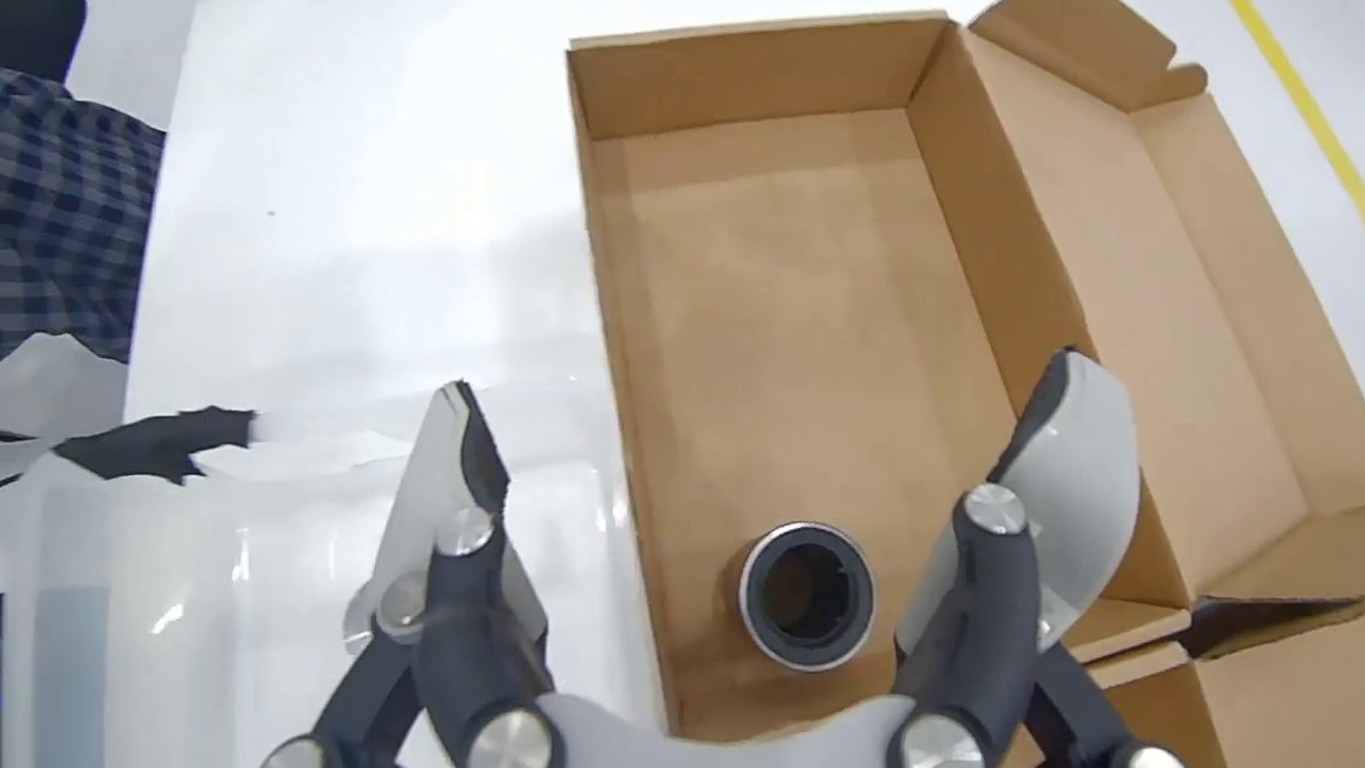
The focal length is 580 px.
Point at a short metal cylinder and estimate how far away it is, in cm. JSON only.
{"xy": [801, 585], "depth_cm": 24.5}
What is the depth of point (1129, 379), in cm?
25.1
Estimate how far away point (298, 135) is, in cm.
32.6
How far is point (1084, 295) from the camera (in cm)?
25.8
